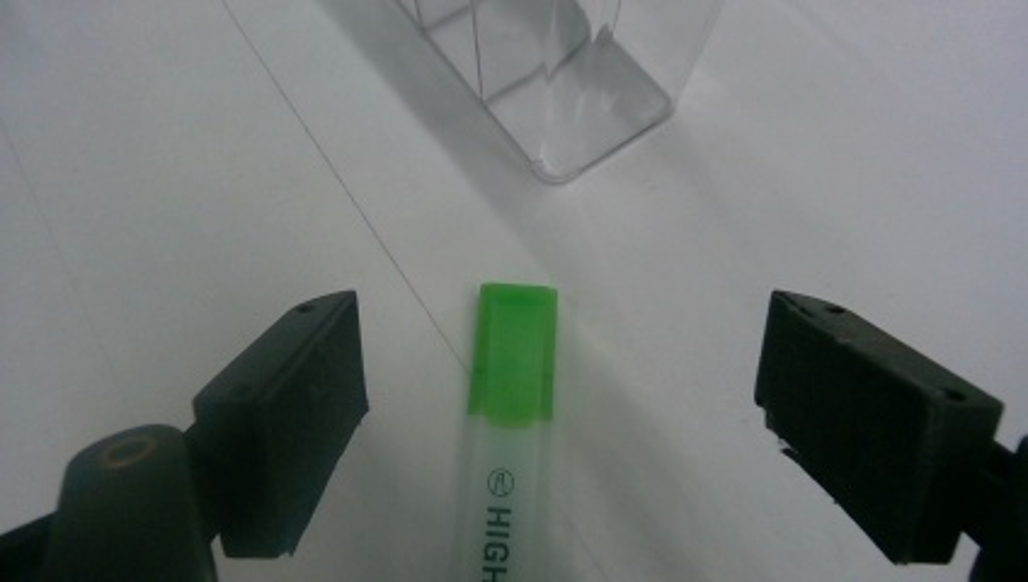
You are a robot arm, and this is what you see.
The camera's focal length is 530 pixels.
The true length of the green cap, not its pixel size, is 4.0 cm.
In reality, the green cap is 2.2 cm wide.
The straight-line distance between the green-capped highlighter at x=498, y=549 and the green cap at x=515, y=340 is 5.5 cm.
